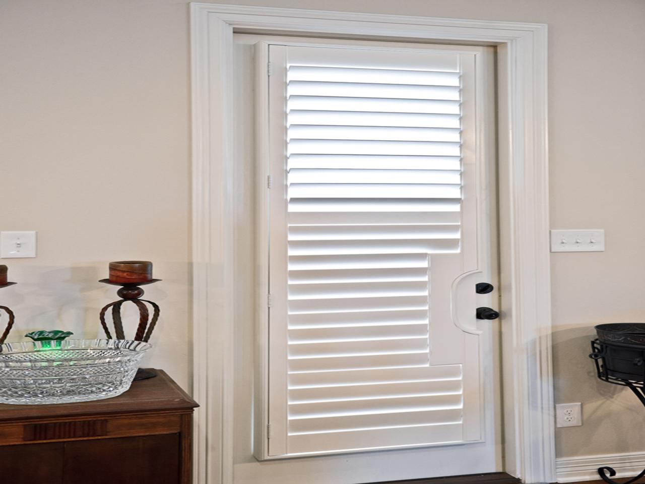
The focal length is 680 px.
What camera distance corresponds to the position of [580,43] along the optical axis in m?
3.07

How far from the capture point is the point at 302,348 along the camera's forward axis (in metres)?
2.88

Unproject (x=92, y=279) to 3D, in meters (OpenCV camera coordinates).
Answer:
(-0.89, 0.15, 2.64)

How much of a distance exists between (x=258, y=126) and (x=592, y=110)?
1.51 metres

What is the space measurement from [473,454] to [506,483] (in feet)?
0.61

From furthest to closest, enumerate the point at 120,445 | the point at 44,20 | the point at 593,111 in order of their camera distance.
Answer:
the point at 593,111
the point at 44,20
the point at 120,445

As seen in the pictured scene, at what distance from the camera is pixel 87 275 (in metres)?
2.63

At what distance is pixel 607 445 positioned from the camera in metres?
3.09

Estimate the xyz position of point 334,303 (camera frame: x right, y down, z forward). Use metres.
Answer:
(0.05, 0.26, 2.90)

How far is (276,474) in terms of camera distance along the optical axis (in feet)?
9.48

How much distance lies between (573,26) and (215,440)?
239cm

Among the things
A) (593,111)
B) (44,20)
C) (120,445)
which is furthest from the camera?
(593,111)

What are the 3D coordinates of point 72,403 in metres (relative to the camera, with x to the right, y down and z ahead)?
(-0.72, 0.47, 1.96)

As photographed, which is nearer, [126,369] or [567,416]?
[126,369]

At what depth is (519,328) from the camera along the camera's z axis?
2.99 metres

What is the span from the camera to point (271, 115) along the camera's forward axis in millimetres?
2861

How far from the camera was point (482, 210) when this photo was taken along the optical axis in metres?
3.05

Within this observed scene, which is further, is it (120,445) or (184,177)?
(184,177)

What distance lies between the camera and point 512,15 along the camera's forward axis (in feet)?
9.86

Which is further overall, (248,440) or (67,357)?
(248,440)

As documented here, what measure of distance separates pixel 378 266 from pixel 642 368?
1.11 meters

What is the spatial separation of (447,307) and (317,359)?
0.62 m

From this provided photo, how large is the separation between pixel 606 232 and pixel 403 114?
3.52 feet
